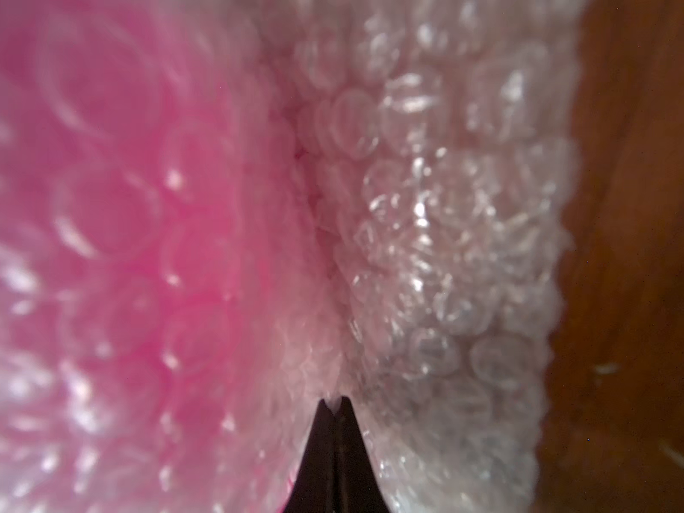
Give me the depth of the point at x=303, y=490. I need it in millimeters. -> 69 millimeters or so.
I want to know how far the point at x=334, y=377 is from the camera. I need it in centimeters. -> 10.0 centimeters from the camera.
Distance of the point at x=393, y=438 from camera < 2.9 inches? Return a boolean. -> false
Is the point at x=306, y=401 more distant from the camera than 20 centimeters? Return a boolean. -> false
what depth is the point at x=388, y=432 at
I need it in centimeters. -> About 9.3 centimeters.
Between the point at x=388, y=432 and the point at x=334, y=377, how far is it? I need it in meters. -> Looks like 0.023 meters.
